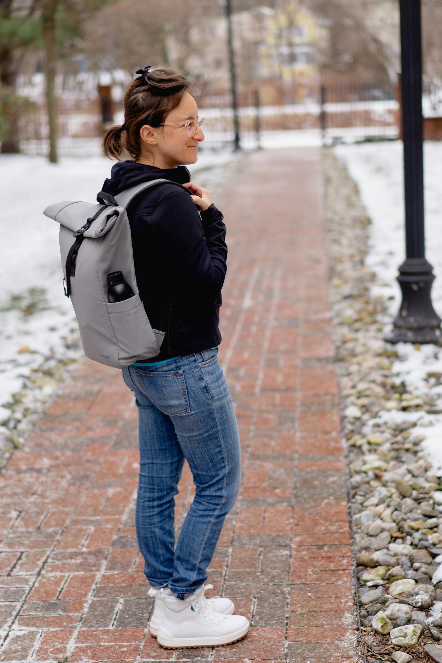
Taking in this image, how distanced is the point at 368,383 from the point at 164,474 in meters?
2.37

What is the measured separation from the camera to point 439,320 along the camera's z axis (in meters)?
5.10

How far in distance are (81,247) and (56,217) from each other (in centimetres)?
21

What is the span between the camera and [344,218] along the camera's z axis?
9290mm

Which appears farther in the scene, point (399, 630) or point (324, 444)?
point (324, 444)

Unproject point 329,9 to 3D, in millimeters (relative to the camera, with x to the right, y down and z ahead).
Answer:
(5771, -17176, 41428)

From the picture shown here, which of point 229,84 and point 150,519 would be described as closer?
point 150,519

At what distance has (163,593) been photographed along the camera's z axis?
255 cm

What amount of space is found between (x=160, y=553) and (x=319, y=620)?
606 mm

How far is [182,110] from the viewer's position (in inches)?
86.3

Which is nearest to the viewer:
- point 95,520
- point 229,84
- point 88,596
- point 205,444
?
point 205,444

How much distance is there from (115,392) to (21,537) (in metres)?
1.62

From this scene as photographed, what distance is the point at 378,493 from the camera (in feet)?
11.3

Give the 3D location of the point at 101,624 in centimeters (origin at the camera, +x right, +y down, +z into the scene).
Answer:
(-41, 102, 273)

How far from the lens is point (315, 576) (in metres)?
2.92

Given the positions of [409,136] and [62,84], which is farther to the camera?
[62,84]

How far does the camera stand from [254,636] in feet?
8.57

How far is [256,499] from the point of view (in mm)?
3501

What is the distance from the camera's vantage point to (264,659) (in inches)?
98.3

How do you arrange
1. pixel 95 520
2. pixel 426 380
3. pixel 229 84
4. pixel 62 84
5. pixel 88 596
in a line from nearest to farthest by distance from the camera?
pixel 88 596 < pixel 95 520 < pixel 426 380 < pixel 62 84 < pixel 229 84

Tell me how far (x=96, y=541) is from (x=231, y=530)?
56 centimetres

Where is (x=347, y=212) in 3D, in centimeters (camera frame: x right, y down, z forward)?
(157, -148, 966)

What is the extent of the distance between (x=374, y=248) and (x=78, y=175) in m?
8.58
